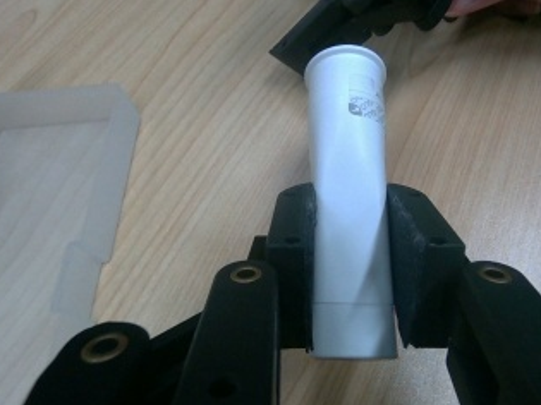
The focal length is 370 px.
The longest measurement of the white tube seen at (346, 205) is around 7.6 cm.
The segment joining the translucent plastic box seen at (28, 186) and the white tube seen at (346, 205) has a length of 14.7 cm.
The white tube seen at (346, 205) is roughly 1.7 cm across.
